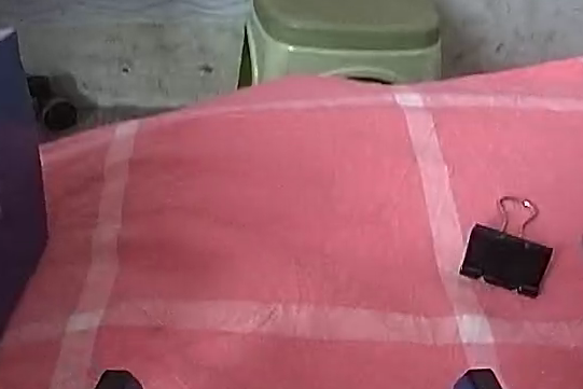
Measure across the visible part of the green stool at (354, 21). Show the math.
Actual size: about 23.4 cm
Edge pixels: (247, 24), (437, 20)
Size in pixels = sqrt((437 - 247)^2 + (24 - 20)^2) = 190 px
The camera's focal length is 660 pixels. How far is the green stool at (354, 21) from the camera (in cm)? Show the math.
Distance from the camera = focal length * actual size / size in pixels = 660 * 23.4 / 190 = 81.3 cm
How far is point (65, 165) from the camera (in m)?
0.221
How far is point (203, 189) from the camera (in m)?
0.201
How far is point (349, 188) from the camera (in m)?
0.201
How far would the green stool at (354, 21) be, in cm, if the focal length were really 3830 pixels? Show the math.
Distance from the camera = focal length * actual size / size in pixels = 3830 * 23.4 / 190 = 471.7 cm
